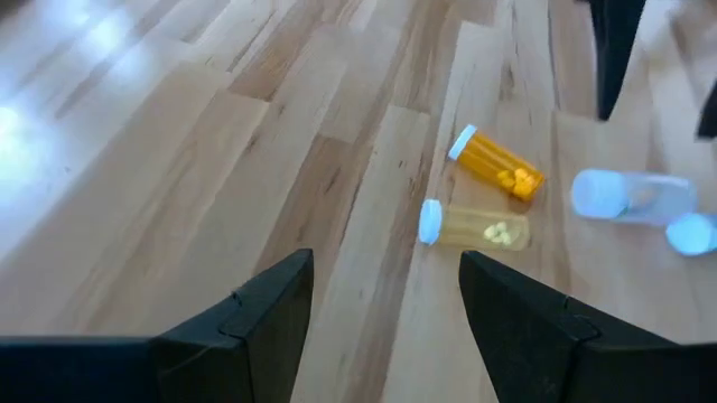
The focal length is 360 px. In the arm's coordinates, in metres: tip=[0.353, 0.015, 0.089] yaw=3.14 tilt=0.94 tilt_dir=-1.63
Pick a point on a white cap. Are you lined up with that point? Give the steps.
White cap: at (431, 211)
Where the gripper would land if it went straight down: (366, 344)
Gap right in the picture ≈ 0.038 m
Gap up in the picture ≈ 0.071 m
Picture right, in the arm's axes = (cos(yaw), sin(yaw)) = (cos(3.14), sin(3.14)) = (-1.000, 0.002)
Picture up, in the arm's axes = (-sin(yaw), cos(yaw)) = (-0.002, -1.000)
Move = gap right × picture right + gap up × picture up = 0.038 × (-1.000, 0.002) + 0.071 × (-0.002, -1.000) = (-0.038, -0.071) m
Goal = tip + move = (0.353, 0.015) + (-0.038, -0.071) = (0.315, -0.056) m
Distance to move = √((-0.038)² + (-0.071)²) = 0.081 m
Lined up (within 0.02 m)? 0.081 ≥ 0.02, so no
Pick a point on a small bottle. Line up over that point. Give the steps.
Small bottle: at (452, 225)
Where the gripper would land if it went straight down: (366, 344)
Gap right in the picture ≈ 0.055 m
Gap up in the picture ≈ 0.072 m
Picture right, in the arm's axes = (cos(yaw), sin(yaw)) = (cos(3.14), sin(3.14)) = (-1.000, 0.002)
Picture up, in the arm's axes = (-sin(yaw), cos(yaw)) = (-0.002, -1.000)
Move = gap right × picture right + gap up × picture up = 0.055 × (-1.000, 0.002) + 0.072 × (-0.002, -1.000) = (-0.055, -0.072) m
Goal = tip + move = (0.353, 0.015) + (-0.055, -0.072) = (0.298, -0.057) m
Distance to move = √((-0.055)² + (-0.072)²) = 0.091 m
Lined up already (within 0.02 m)? 0.091 ≥ 0.02, so no
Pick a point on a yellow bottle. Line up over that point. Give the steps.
Yellow bottle: at (478, 155)
Where the gripper would land if it went straight down: (366, 344)
Gap right in the picture ≈ 0.077 m
Gap up in the picture ≈ 0.121 m
Picture right, in the arm's axes = (cos(yaw), sin(yaw)) = (cos(3.14), sin(3.14)) = (-1.000, 0.002)
Picture up, in the arm's axes = (-sin(yaw), cos(yaw)) = (-0.002, -1.000)
Move = gap right × picture right + gap up × picture up = 0.077 × (-1.000, 0.002) + 0.121 × (-0.002, -1.000) = (-0.077, -0.121) m
Goal = tip + move = (0.353, 0.015) + (-0.077, -0.121) = (0.276, -0.106) m
Distance to move = √((-0.077)² + (-0.121)²) = 0.143 m
Lined up already (within 0.02 m)? 0.143 ≥ 0.02, so no
